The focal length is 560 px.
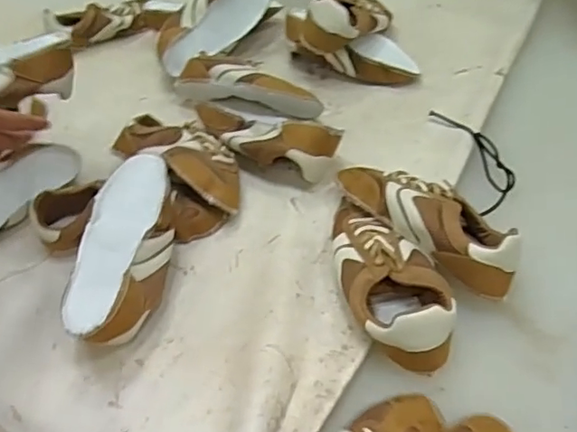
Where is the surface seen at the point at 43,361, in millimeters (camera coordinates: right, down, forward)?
(-274, 164, 621)

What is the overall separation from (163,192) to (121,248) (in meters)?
0.09

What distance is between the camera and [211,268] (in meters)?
0.70

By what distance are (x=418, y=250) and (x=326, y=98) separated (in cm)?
35.6

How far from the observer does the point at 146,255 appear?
0.65 metres

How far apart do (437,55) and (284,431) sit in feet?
2.23

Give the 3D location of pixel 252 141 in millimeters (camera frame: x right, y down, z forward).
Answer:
(-49, -103, 772)

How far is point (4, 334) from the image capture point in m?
0.64

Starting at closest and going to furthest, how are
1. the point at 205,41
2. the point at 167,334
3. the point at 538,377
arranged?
the point at 538,377 < the point at 167,334 < the point at 205,41

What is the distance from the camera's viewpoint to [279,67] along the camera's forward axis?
972 mm

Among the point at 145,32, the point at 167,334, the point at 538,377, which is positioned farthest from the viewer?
the point at 145,32

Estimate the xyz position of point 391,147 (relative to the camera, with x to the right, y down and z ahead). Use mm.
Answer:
(145, -97, 803)

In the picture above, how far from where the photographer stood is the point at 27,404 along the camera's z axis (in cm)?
59.2

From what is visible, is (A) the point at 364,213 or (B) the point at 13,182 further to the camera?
(B) the point at 13,182

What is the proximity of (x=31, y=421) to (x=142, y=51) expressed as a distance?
2.275ft

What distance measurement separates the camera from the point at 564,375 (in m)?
0.57

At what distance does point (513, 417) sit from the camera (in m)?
0.55

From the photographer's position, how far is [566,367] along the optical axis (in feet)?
1.90

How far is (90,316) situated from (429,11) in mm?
811

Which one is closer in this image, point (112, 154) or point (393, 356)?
point (393, 356)

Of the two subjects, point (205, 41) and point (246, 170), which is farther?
point (205, 41)

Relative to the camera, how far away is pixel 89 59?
1034 millimetres

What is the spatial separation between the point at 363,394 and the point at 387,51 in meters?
0.58
